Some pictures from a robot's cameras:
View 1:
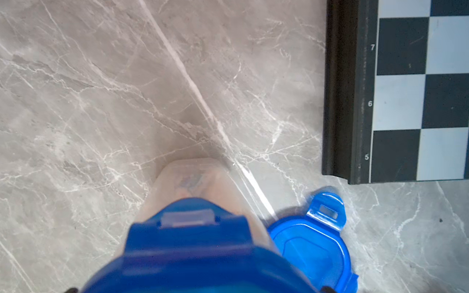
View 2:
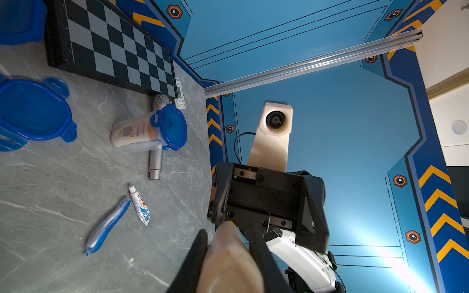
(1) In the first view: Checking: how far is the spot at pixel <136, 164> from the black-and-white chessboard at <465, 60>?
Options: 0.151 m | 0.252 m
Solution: 0.252 m
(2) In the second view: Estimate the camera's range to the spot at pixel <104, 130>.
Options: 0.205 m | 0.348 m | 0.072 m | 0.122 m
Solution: 0.348 m
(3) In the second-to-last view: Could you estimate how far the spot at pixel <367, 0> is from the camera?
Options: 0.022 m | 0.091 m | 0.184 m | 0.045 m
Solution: 0.184 m
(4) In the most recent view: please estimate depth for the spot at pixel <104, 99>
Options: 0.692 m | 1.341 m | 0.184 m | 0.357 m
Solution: 0.357 m
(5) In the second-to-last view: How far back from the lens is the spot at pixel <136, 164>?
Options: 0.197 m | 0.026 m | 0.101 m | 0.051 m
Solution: 0.197 m
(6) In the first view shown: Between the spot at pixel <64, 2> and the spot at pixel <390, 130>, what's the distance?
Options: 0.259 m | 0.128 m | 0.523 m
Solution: 0.259 m
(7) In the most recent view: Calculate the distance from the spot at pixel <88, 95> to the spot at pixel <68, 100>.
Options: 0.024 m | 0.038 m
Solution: 0.038 m
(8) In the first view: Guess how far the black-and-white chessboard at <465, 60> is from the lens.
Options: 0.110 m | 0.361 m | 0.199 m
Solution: 0.199 m
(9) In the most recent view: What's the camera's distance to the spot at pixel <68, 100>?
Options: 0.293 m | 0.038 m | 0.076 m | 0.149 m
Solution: 0.293 m
